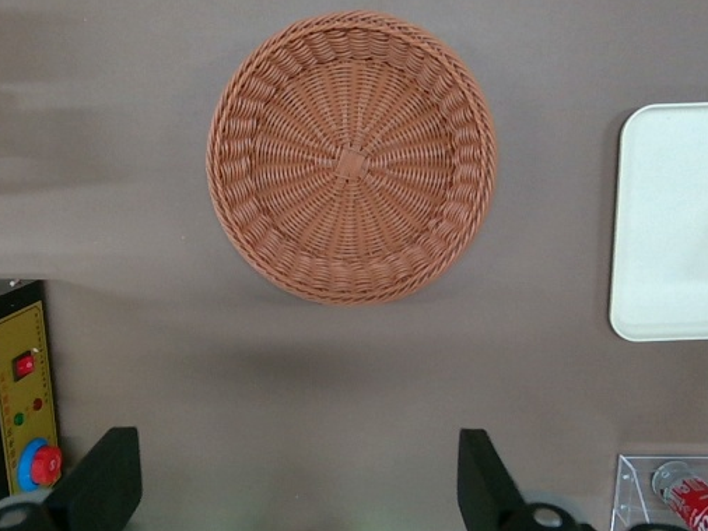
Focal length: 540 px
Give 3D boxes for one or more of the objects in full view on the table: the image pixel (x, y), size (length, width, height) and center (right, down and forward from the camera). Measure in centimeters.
round wicker basket: [351, 158]; [28.3, 28.3, 6.0]; [-0.5, -10.6, 57.3] cm

